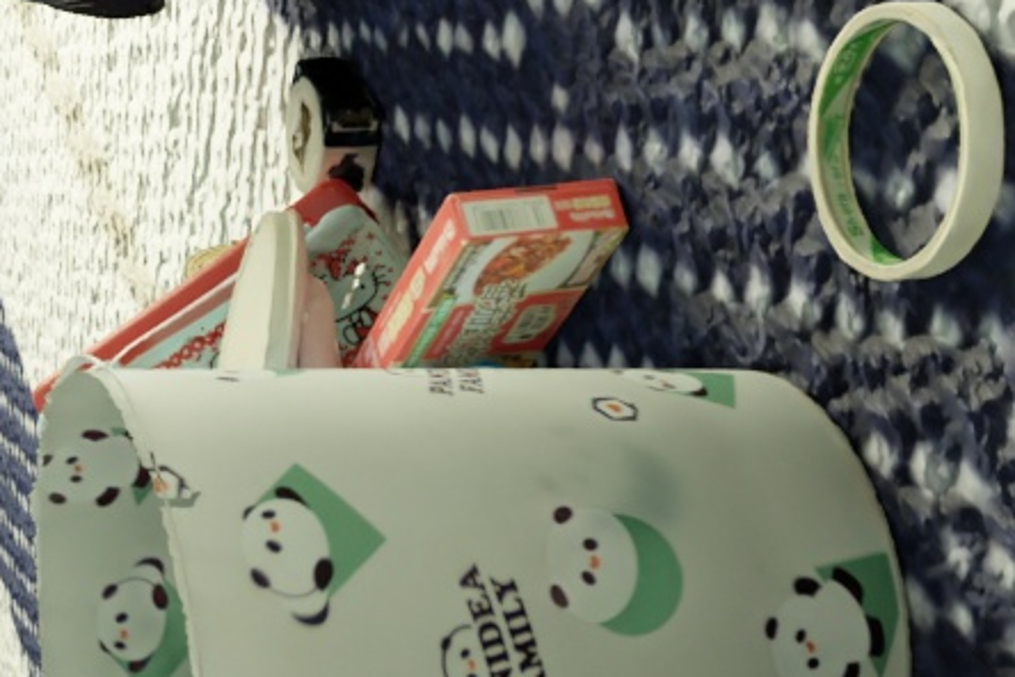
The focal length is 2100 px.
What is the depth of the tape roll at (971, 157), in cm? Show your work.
Opposite edges: (905, 1), (905, 282)
True size ≈ 8.7 cm
Size in pixels = 282 − 1 = 281 px
Distance from the camera = focal length × true size ÷ size in pixels = 2100 × 8.7 ÷ 281 = 65.0 cm
